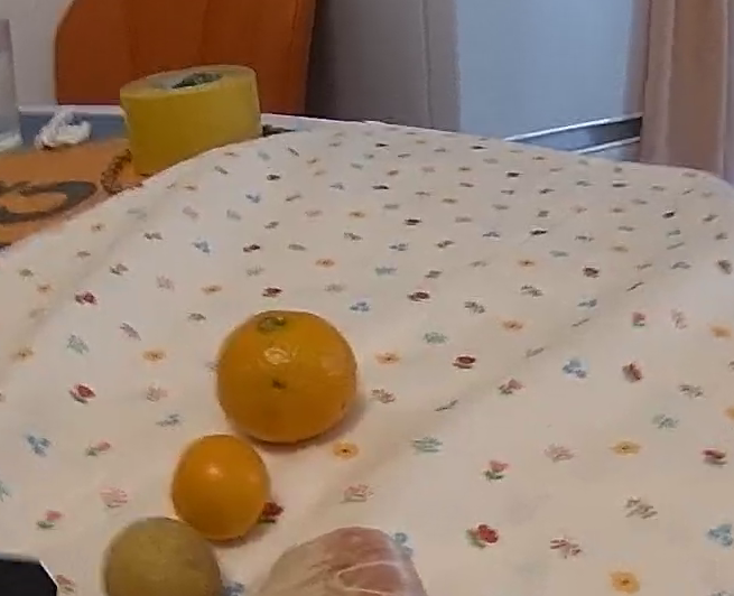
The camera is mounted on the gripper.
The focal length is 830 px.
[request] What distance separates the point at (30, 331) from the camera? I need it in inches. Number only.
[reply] 11.0
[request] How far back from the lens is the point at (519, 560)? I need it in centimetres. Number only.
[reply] 19.1
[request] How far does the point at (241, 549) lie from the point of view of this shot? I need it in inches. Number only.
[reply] 7.8
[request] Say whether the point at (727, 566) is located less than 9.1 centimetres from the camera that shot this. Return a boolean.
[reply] false
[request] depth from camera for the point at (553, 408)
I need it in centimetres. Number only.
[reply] 24.0
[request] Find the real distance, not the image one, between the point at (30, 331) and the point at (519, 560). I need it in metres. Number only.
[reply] 0.187
